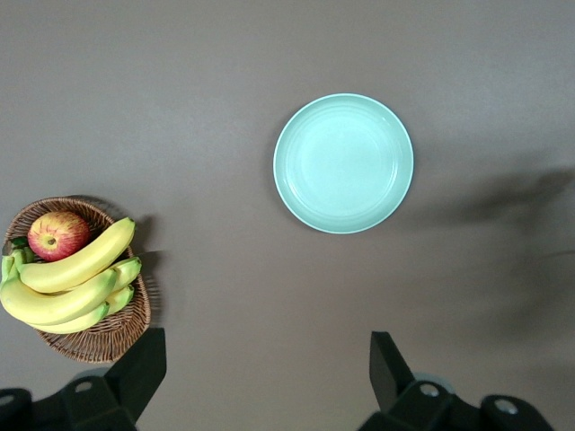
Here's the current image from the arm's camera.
- pixel (524,391) depth value: 58.7 cm
- dist pixel (154,127) to pixel (119,87): 7.6 cm
- pixel (103,153) depth from viewpoint: 53.0 cm
- 3D dist pixel (246,189) to pixel (509,16): 43.8 cm
